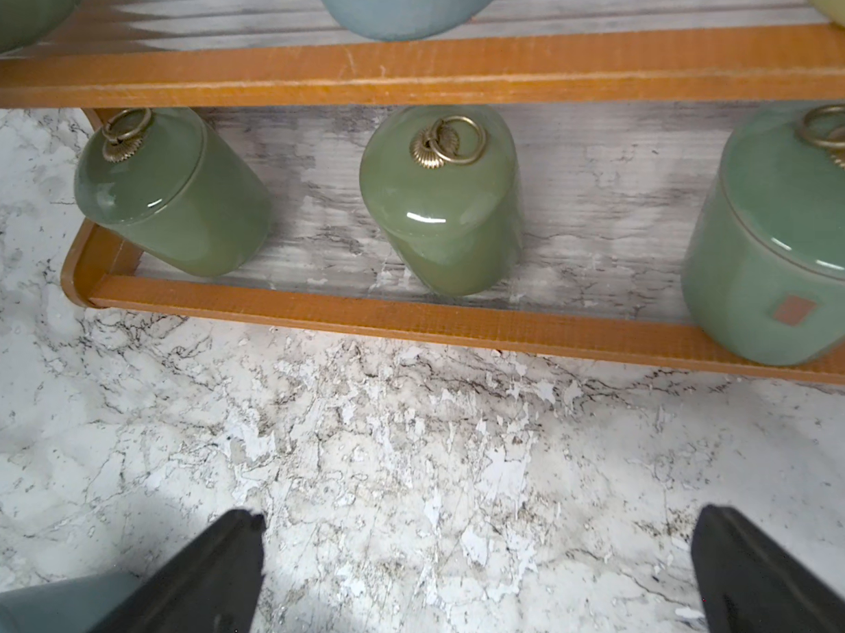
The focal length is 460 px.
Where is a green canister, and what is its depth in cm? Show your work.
Location: (438, 172)
Opposite edges: (367, 205), (519, 196)
Size in pixels = √((519 − 367)² + (205 − 196)²) = 152 px
Real size ≈ 6.9 cm
Depth = focal length × real size ÷ size in pixels = 460 × 6.9 ÷ 152 = 20.9 cm
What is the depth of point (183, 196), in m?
0.237
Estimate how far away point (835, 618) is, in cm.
6.4
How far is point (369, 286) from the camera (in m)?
0.292
